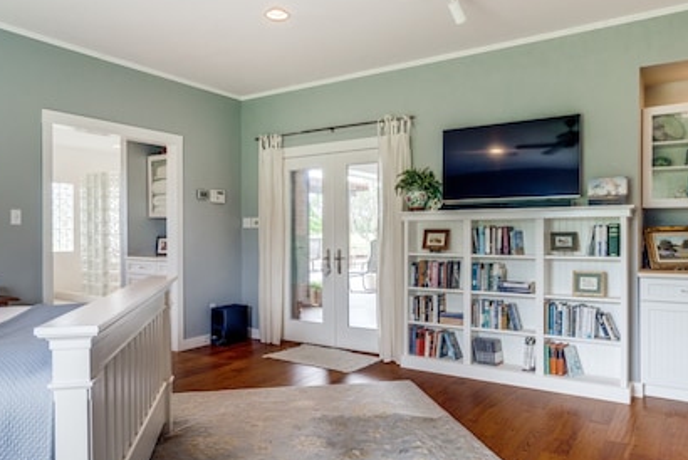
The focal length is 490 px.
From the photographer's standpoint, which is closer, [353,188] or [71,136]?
[353,188]

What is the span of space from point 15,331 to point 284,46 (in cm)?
310

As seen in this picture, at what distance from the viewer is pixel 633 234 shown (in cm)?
368

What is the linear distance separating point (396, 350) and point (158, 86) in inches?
135

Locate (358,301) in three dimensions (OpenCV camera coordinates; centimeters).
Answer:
(14, 73, 494)

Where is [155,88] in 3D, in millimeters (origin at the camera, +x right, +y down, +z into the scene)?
(-1835, -1366, 4716)

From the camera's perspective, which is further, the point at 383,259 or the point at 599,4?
the point at 383,259

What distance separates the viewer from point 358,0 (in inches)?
132

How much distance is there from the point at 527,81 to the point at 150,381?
3.61 metres

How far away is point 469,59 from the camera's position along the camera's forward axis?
4.39 m

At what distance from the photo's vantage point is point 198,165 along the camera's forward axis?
5133mm

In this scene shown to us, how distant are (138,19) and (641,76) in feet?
12.4

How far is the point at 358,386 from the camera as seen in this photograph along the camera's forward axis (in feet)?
12.4

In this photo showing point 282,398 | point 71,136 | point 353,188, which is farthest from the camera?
point 71,136

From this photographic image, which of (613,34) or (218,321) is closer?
(613,34)

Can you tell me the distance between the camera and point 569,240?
12.8ft

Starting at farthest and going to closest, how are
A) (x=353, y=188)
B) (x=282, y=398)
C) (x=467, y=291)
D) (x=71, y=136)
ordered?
(x=71, y=136) > (x=353, y=188) > (x=467, y=291) > (x=282, y=398)

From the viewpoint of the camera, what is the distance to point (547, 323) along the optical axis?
3846mm

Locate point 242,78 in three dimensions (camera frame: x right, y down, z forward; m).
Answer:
(-1.03, -1.52, 4.94)

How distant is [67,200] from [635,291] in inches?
306

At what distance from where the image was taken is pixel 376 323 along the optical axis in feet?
15.8

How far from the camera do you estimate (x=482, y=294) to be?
13.5 feet

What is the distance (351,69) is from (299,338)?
283 centimetres
